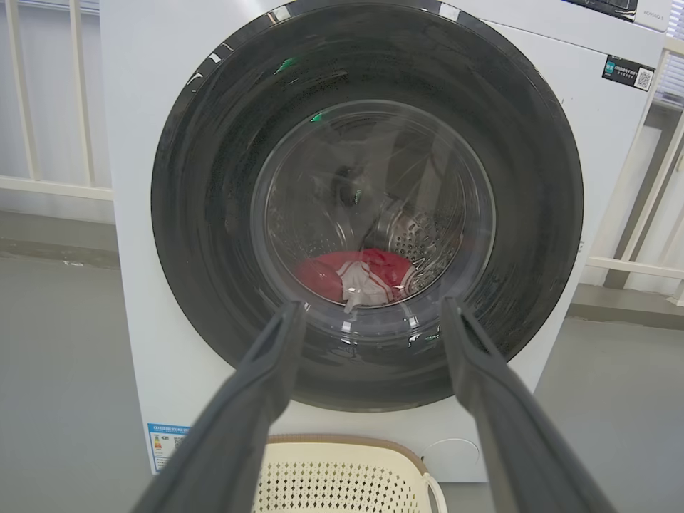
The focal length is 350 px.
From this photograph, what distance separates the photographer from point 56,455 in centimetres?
58.4

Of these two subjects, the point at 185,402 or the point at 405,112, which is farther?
the point at 185,402

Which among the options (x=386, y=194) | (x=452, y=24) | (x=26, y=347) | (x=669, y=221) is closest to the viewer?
(x=452, y=24)

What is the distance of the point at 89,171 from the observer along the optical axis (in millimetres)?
1017

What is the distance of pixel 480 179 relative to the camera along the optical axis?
1.217 ft

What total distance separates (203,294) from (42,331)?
0.730m

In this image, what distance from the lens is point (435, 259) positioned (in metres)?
0.474

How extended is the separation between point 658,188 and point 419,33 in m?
1.154

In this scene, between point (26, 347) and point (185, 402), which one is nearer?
point (185, 402)

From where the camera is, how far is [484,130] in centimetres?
32.9

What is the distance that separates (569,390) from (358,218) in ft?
2.525

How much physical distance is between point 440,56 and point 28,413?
870mm

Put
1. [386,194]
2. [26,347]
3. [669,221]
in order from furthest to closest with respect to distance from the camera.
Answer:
[669,221] → [26,347] → [386,194]

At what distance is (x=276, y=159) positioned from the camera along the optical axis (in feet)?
1.246

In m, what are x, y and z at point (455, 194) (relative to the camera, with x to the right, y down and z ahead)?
(0.140, -0.077, 0.412)

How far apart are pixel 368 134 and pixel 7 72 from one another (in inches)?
43.70

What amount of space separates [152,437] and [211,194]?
0.383 m

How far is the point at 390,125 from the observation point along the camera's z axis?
0.376 meters

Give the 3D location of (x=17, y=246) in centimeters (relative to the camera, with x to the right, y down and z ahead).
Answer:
(-92.8, -2.8, 105.0)

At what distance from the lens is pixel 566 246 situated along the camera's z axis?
1.161 feet

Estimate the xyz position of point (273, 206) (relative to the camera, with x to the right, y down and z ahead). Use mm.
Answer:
(-80, -59, 419)

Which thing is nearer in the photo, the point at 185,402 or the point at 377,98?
the point at 377,98

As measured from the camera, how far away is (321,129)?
37.4 cm
